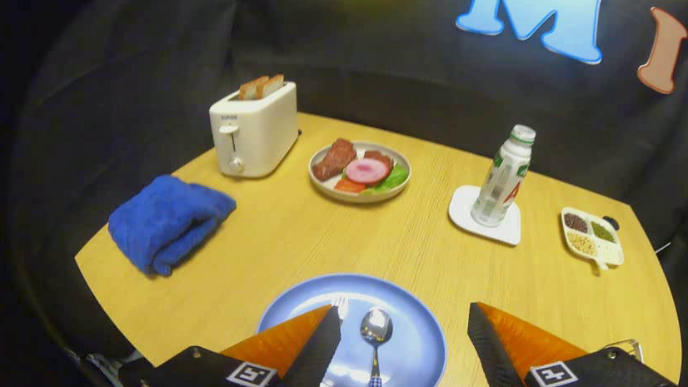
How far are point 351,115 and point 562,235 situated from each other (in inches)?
26.59

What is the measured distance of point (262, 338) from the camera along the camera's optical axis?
10.2cm

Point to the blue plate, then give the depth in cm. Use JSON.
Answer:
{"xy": [413, 373], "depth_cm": 22.4}

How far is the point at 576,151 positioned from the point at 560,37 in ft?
1.118

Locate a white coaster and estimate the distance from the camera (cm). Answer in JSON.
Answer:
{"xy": [470, 220], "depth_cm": 44.6}

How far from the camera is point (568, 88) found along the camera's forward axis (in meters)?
0.428

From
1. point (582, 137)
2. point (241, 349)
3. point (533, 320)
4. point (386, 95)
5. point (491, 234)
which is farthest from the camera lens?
point (386, 95)

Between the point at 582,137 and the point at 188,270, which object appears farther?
the point at 582,137

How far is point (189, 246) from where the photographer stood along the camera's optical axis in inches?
14.23

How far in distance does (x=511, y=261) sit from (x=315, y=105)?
0.753 m

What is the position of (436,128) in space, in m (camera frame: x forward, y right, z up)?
(0.685, 0.243, 0.204)

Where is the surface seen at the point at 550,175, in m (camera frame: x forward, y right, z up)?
(0.579, 0.544, 0.063)

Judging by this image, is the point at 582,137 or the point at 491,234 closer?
the point at 491,234

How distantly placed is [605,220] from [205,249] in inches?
31.48

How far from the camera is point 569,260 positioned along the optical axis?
1.130 ft

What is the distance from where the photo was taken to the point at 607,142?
1.412 feet

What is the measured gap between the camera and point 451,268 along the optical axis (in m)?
0.362

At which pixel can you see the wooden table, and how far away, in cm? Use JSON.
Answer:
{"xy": [413, 249], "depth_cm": 40.1}

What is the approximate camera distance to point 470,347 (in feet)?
0.822

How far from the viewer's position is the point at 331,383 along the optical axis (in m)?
0.221
